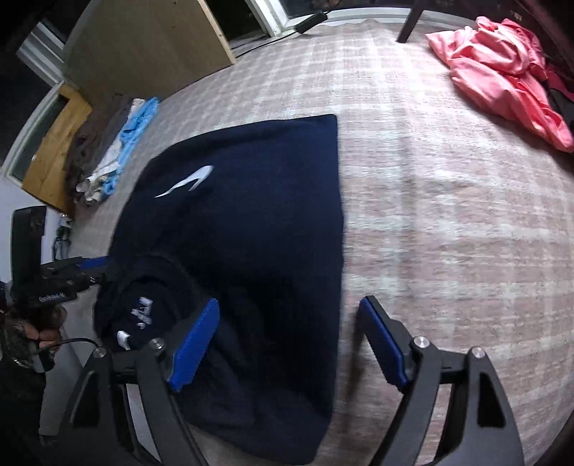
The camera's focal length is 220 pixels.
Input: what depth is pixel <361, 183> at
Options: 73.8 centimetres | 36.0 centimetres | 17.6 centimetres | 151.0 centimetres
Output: 17.6 centimetres
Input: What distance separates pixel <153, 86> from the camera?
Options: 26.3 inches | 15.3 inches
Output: 15.3 inches
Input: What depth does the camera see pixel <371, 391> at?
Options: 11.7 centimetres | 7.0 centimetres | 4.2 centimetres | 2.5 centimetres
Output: 11.7 centimetres
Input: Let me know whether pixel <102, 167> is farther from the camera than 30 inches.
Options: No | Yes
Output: No
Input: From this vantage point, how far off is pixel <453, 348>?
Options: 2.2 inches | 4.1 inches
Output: 4.1 inches
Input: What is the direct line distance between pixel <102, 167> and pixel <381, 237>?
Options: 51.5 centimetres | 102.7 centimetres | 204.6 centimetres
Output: 51.5 centimetres
